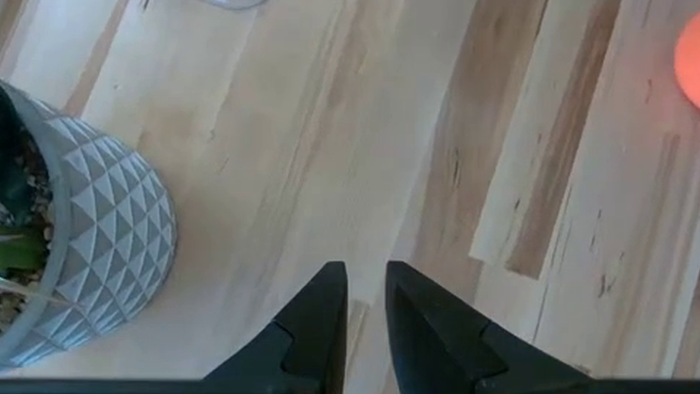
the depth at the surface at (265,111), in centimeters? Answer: about 30.7 centimeters
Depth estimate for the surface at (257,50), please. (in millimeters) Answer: about 312 millimeters
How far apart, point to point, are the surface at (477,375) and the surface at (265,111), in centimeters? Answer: about 26.9 centimeters
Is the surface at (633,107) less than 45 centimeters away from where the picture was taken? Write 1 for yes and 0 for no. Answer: 1
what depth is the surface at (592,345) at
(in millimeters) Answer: about 286 millimeters
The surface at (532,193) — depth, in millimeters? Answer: about 299 millimeters
